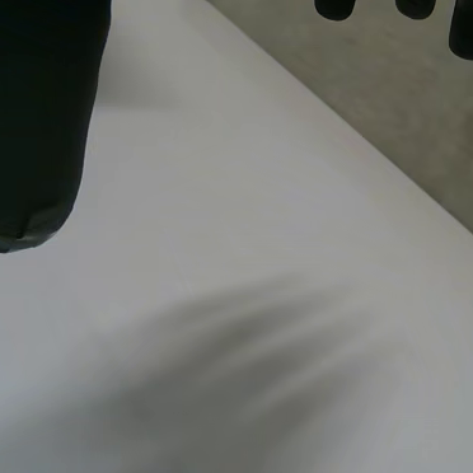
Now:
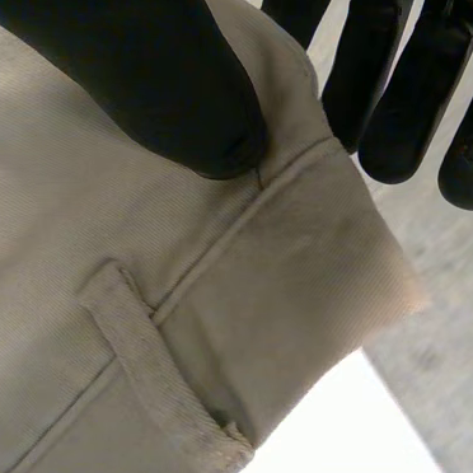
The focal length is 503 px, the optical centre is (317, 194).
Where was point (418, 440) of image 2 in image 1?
out of view
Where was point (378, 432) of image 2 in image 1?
out of view
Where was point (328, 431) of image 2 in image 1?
out of view
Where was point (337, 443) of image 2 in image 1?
out of view
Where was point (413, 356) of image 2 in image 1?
out of view
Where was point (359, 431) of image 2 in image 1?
out of view
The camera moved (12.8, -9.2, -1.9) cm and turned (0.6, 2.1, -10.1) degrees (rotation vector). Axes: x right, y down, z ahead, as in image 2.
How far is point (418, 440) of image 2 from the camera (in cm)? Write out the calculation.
Same point in image 1: out of view, so can't triangulate
Depth by eye ~ 63.0 cm
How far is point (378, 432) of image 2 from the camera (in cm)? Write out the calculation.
Same point in image 1: out of view, so can't triangulate
Depth by eye ~ 58.0 cm
